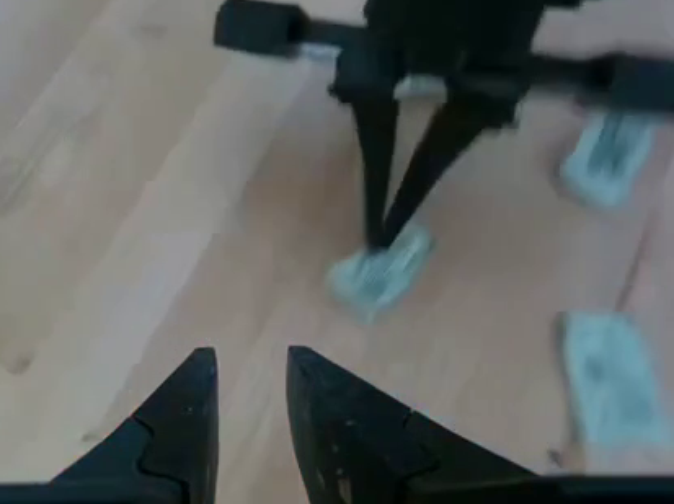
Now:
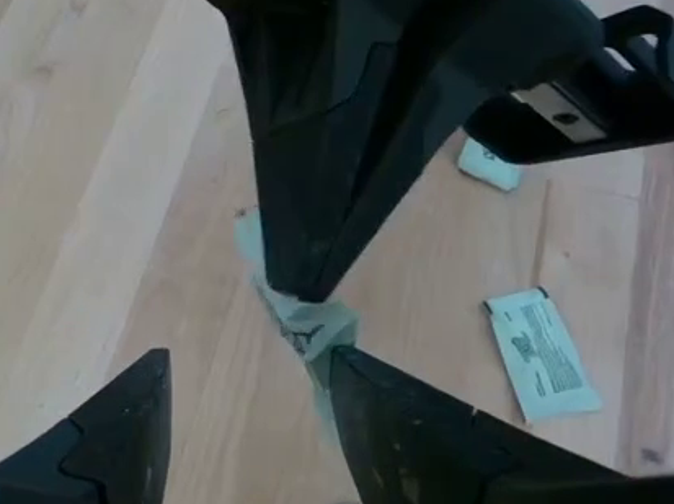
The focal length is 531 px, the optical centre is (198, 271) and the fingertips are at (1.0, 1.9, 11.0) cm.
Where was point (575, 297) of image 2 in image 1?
[661, 326]
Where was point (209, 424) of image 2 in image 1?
[252, 381]
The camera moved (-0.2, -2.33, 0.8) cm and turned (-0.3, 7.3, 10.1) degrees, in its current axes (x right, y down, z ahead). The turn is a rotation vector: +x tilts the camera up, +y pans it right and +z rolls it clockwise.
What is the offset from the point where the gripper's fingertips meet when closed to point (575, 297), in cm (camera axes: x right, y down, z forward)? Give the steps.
Same point in image 1: (661, 326)
Lens distortion: small
Without the rotation = (661, 326) rotated by (0.3, -7.3, -10.1) degrees = (555, 249)
Disparity in y = 249 − 297 = -48 px
Pixels from centre = 249 − 271 = -22 px
Depth = (focal length × move down − pixels from centre × move ahead) ÷ disparity = (531 × (-2.33) − (-22) × 0.8) ÷ (-48) = (-1237.23 − (-17.6)) ÷ (-48) = -1219.63 ÷ (-48) = 25.4 cm
Right of the camera ≈ 18.3 cm
Down from the camera ≈ 1.3 cm
From the fingertips = (right, down, depth) − fingertips = (18.3, 1.3, 25.4) − (1.0, 1.9, 11.0) = (17.3, -0.6, 14.4) cm
Between the fingers? no
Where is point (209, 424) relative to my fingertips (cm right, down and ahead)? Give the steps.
Same point in image 1: (252, 381)
Lens distortion: small
Without the rotation = (252, 381) rotated by (0.3, -7.3, -10.1) degrees = (203, 372)
Disparity in y = 372 − 424 = -52 px
Pixels from centre = 372 − 271 = 101 px
Depth = (focal length × move down − pixels from centre × move ahead) ÷ disparity = (531 × (-2.33) − 101 × 0.8) ÷ (-52) = (-1237.23 − 80.8) ÷ (-52) = -1318.03 ÷ (-52) = 25.3 cm
Right of the camera = (x − centre x) × depth ÷ focal length = (209 − 198) × 25.3 ÷ 531 = 0.5 cm
Down from the camera = (y − centre y) × depth ÷ focal length = (424 − 271) × 25.3 ÷ 531 = 7.3 cm
From the fingertips = (right, down, depth) − fingertips = (0.5, 7.3, 25.3) − (1.0, 1.9, 11.0) = (-0.5, 5.4, 14.3) cm
Between the fingers? no
